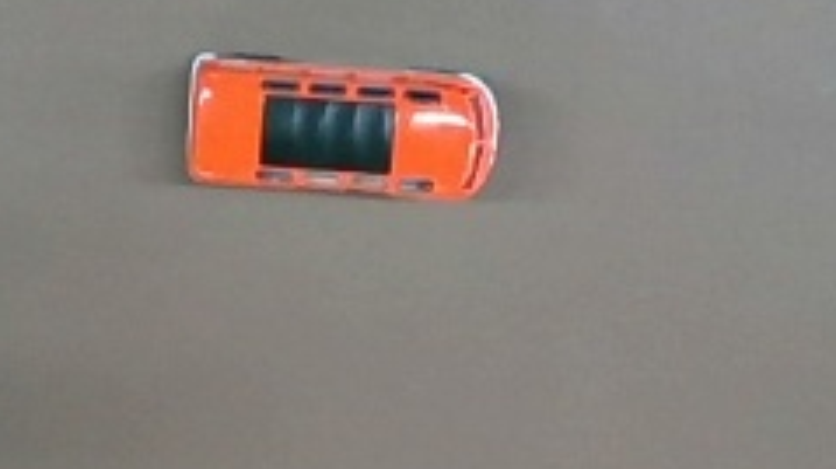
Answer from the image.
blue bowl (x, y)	Not in view
true width of the bus at column 341, row 127	1.8 inches
